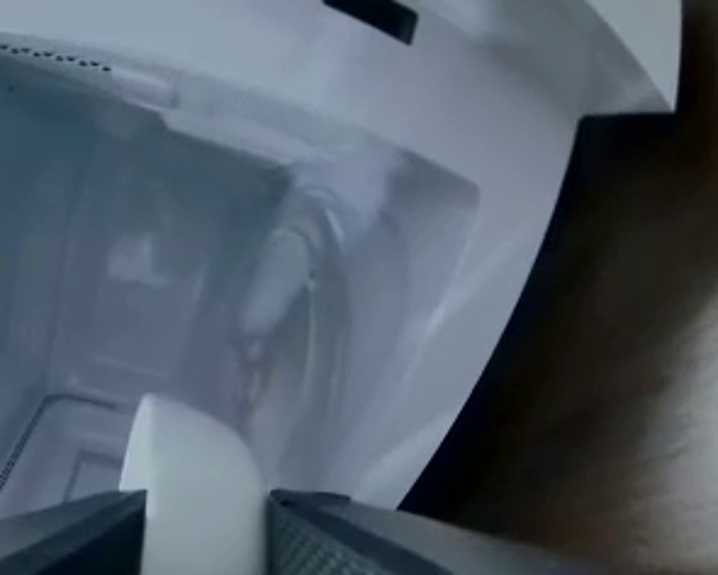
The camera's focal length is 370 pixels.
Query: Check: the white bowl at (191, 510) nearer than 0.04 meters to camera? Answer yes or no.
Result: No.
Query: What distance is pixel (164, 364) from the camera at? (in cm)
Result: I'd say 34.2 centimeters.
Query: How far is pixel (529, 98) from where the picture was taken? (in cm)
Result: Close to 10.3 centimeters.
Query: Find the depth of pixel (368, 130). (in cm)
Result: That's 9.0 centimeters.
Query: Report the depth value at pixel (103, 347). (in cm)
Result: It's roughly 30.5 centimeters from the lens.
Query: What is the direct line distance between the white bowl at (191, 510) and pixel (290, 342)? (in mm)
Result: I'd say 109 millimeters.
